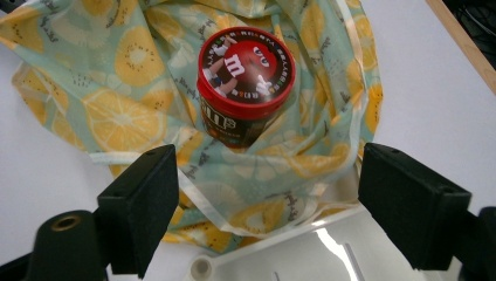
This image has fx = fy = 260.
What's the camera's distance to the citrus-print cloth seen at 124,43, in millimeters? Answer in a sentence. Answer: The range from the camera to the citrus-print cloth seen at 124,43 is 204 millimeters.
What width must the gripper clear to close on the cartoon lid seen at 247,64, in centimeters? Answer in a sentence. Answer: The width of the cartoon lid seen at 247,64 is 6.2 centimeters.
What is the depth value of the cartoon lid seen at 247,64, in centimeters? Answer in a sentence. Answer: The cartoon lid seen at 247,64 appears at a camera distance of 16.4 centimeters.
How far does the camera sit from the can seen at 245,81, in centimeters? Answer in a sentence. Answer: The camera sees the can seen at 245,81 at a depth of 16.0 centimeters.
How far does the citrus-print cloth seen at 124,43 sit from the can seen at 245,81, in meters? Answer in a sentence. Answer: The distance of the can seen at 245,81 from the citrus-print cloth seen at 124,43 is about 0.115 meters.
